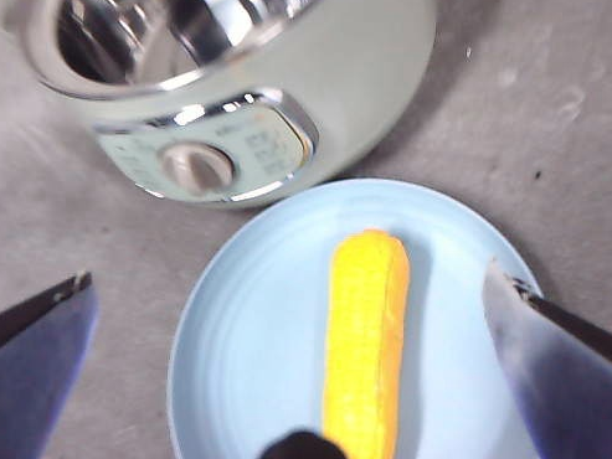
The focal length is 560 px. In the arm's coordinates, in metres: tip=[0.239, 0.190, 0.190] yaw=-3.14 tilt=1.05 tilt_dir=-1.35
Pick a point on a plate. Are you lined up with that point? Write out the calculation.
Plate: pixel (247, 354)
Where the gripper would land if it went straight down: (417, 442)
Gap right in the image ≈ -0.091 m
Gap up in the image ≈ 0.052 m
Image right, in the arm's axes = (cos(yaw), sin(yaw)) = (cos(-3.14), sin(-3.14)) = (-1.000, -0.002)
Image up, in the arm's axes = (-sin(yaw), cos(yaw)) = (0.002, -1.000)
Move = gap right · image right + gap up · image up = -0.091 · (-1.000, -0.002) + 0.052 · (0.002, -1.000) = (0.091, -0.052) m
Goal = tip + move = (0.239, 0.190) + (0.091, -0.052) = (0.330, 0.138) m
Distance to move = √(0.091² + (-0.052)²) = 0.105 m
Lined up (within 0.02 m)? 0.105 ≥ 0.02, so no
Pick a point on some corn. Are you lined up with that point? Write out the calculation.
Corn: pixel (368, 292)
Where the gripper would land if it went straight down: (417, 442)
Gap right in the image ≈ -0.010 m
Gap up in the image ≈ 0.061 m
Image right, in the arm's axes = (cos(yaw), sin(yaw)) = (cos(-3.14), sin(-3.14)) = (-1.000, -0.002)
Image up, in the arm's axes = (-sin(yaw), cos(yaw)) = (0.002, -1.000)
Move = gap right · image right + gap up · image up = -0.010 · (-1.000, -0.002) + 0.061 · (0.002, -1.000) = (0.010, -0.061) m
Goal = tip + move = (0.239, 0.190) + (0.010, -0.061) = (0.249, 0.129) m
Distance to move = √(0.010² + (-0.061)²) = 0.062 m
Lined up (within 0.02 m)? 0.062 ≥ 0.02, so no
